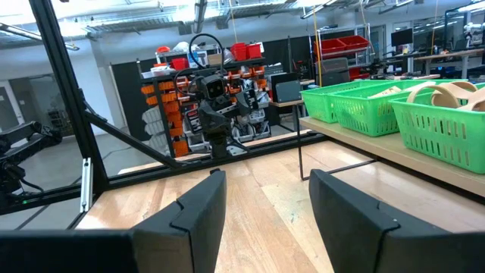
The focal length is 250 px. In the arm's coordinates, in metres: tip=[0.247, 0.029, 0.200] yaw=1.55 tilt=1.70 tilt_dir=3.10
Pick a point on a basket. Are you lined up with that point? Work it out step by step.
Basket: pixel (442, 131)
Where the gripper would land if lowered straight down: below the picture
Error right in the picture ≈ 0.169 m
Error up in the picture ≈ 0.120 m
Picture right, in the arm's axes = (cos(yaw), sin(yaw)) = (cos(1.55), sin(1.55)) = (0.021, 1.000)
Picture up, in the arm's axes = (-sin(yaw), cos(yaw)) = (-1.000, 0.021)
Move = error right × picture right + error up × picture up = 0.169 × (0.021, 1.000) + 0.120 × (-1.000, 0.021) = (-0.116, 0.172) m
Goal = tip + move = (0.247, 0.029) + (-0.116, 0.172) = (0.131, 0.201) m
Distance to move = √((-0.116)² + 0.172²) = 0.207 m
Lined up (within 0.02 m)? 0.207 ≥ 0.02, so no
